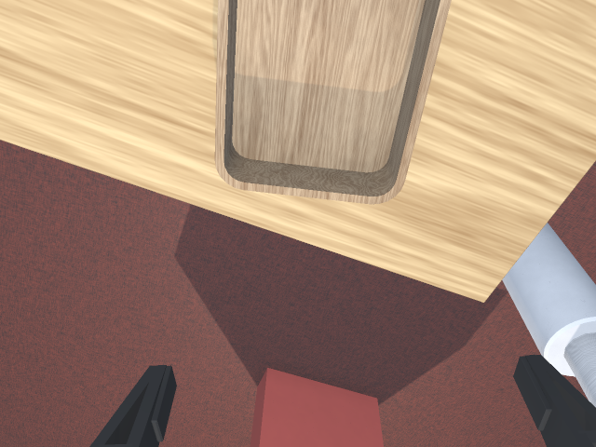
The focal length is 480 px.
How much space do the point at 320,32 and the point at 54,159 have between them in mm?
1167

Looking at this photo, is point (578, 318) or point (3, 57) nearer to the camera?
point (3, 57)

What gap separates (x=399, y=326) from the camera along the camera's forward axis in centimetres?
160.5

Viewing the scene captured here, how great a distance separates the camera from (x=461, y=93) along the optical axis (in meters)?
0.386

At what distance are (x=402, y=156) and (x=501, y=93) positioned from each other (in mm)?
101

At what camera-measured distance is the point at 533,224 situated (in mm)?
449

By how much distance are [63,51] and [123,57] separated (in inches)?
1.80

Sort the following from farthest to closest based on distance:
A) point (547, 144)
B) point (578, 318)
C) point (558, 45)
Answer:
point (578, 318), point (547, 144), point (558, 45)

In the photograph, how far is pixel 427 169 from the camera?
0.423 meters

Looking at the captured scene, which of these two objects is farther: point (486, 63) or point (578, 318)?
point (578, 318)

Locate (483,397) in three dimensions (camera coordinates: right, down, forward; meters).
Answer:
(0.693, 0.648, 1.783)

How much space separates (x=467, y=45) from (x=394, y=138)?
8.9 cm

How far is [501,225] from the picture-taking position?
17.75 inches

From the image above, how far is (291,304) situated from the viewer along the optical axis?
1.565 m

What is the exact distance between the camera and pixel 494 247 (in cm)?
46.4

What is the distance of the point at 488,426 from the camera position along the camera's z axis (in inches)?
73.86

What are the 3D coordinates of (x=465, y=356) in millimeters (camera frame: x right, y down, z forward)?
(584, 463, 1671)
